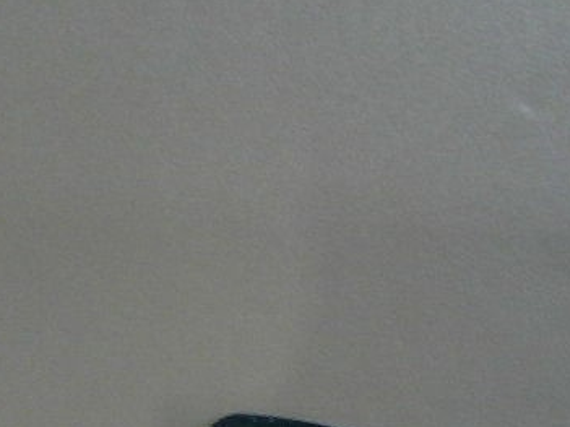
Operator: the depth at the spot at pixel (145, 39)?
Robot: 7.4 inches
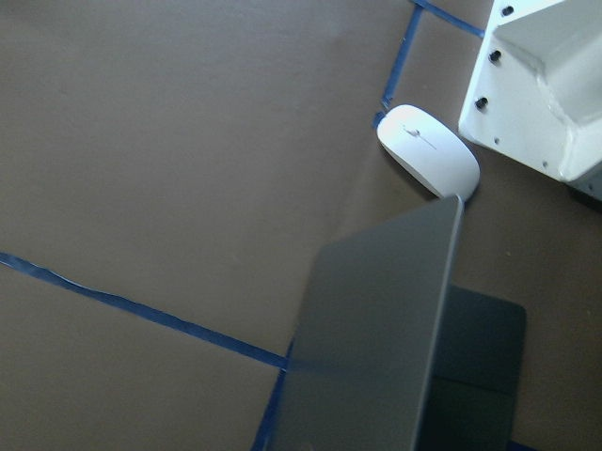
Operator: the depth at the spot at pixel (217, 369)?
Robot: 14.0 inches
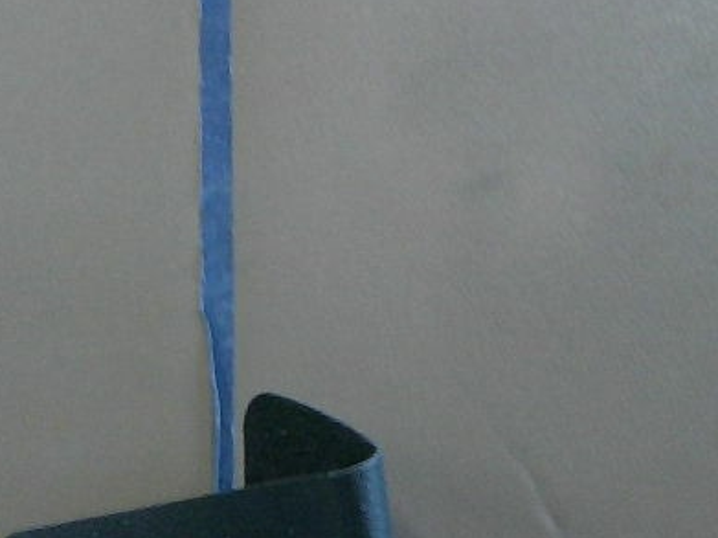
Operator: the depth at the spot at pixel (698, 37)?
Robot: 7.7 inches
